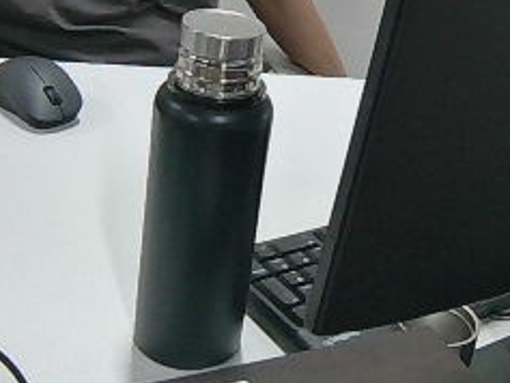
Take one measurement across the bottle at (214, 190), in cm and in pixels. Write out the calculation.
Actual size ≈ 6.5 cm
Opposite edges: (149, 181), (258, 197)
Size in the image = √((258 - 149)² + (197 - 181)²) = 110 px
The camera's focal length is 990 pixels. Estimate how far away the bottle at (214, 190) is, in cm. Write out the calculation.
Distance from the camera = focal length × actual size / size in the image = 990 × 6.5 / 110 = 58.5 cm
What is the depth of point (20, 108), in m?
0.893
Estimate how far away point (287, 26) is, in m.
1.397
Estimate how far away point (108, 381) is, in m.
0.620
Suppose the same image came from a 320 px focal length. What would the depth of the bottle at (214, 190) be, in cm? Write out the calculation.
Distance from the camera = focal length × actual size / size in the image = 320 × 6.5 / 110 = 18.9 cm
